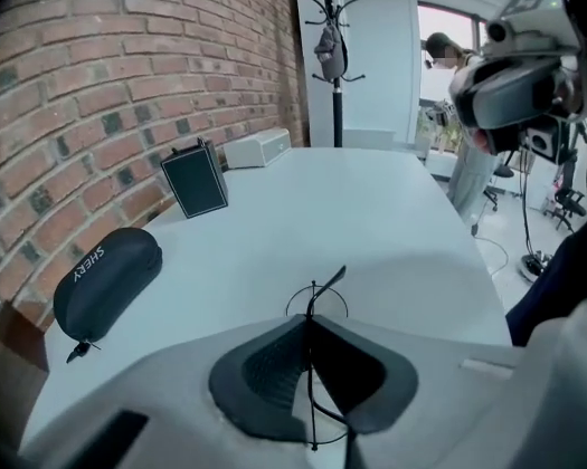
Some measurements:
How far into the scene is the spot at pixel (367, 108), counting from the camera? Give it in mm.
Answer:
1004 mm from the camera.
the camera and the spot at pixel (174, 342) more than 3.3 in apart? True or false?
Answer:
True
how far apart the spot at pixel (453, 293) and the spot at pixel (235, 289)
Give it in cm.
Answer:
Somewhere around 22.8 cm.
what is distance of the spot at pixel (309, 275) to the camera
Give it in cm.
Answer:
The depth is 17.5 cm.
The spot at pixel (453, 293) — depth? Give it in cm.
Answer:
Maybe 12.4 cm.
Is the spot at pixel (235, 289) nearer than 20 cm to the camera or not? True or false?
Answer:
True
